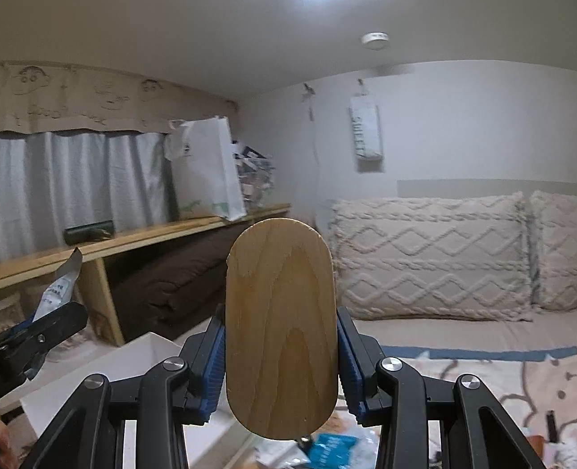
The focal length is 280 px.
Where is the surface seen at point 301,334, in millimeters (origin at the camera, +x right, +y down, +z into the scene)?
(5, 39, 102)

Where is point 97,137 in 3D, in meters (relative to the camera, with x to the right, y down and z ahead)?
(-0.700, -0.363, 0.790)

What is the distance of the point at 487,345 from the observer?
0.53 metres

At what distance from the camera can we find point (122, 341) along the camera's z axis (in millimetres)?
598

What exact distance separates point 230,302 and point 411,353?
56.1cm

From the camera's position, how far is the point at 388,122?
45.33 inches

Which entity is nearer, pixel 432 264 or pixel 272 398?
pixel 272 398

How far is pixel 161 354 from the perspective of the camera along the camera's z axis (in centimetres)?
46.0

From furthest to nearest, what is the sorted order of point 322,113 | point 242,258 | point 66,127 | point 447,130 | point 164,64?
1. point 322,113
2. point 447,130
3. point 164,64
4. point 66,127
5. point 242,258

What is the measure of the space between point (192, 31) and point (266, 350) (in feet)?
3.30

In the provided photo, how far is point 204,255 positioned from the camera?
812 mm

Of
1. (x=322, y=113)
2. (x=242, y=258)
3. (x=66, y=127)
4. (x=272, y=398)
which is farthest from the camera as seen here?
(x=322, y=113)

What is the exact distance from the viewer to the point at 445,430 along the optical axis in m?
0.06

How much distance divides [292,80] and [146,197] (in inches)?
35.90

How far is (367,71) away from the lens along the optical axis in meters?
1.14

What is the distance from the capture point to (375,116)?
108.5 centimetres

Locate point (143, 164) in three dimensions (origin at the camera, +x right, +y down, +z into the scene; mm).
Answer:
(-590, -288, 988)

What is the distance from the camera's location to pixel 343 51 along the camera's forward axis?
979mm

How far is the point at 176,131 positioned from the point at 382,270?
840 millimetres

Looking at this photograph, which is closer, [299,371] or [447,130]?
[299,371]

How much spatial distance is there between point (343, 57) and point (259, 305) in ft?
4.15

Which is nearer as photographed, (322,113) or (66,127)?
(66,127)

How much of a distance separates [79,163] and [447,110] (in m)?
1.51
